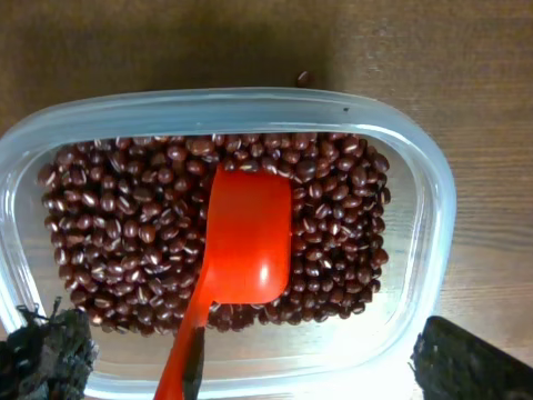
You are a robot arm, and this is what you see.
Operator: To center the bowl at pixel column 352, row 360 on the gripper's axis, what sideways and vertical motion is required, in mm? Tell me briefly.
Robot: The gripper should go 40 millimetres right and 55 millimetres down.
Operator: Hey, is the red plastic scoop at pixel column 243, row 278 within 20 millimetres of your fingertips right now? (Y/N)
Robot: N.
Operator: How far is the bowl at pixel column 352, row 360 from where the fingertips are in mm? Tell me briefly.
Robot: The gap is 78 millimetres.
